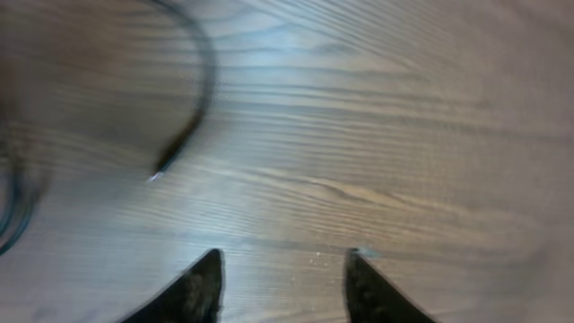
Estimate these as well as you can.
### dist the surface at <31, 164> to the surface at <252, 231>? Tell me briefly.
18cm

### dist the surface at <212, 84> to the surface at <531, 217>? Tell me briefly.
46cm

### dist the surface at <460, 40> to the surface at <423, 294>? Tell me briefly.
32cm

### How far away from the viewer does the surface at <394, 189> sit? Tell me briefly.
31cm.

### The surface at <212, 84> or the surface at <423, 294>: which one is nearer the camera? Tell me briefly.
Going with the surface at <212, 84>.

